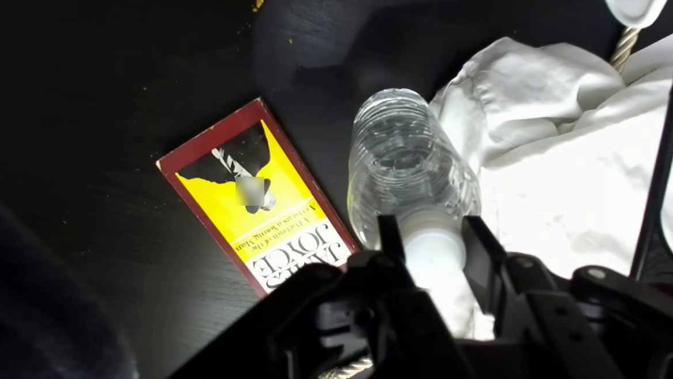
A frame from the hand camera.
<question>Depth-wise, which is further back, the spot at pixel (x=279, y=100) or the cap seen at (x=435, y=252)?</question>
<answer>The spot at pixel (x=279, y=100)</answer>
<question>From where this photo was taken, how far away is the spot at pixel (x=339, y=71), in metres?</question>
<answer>0.346 m</answer>
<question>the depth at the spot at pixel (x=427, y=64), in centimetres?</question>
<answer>34.4 cm</answer>
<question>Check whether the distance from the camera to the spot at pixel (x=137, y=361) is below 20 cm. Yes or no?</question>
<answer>No</answer>
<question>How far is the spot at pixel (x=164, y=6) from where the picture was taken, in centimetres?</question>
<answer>33.0 cm</answer>
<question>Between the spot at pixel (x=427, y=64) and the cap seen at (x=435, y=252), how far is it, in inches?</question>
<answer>9.2 in</answer>
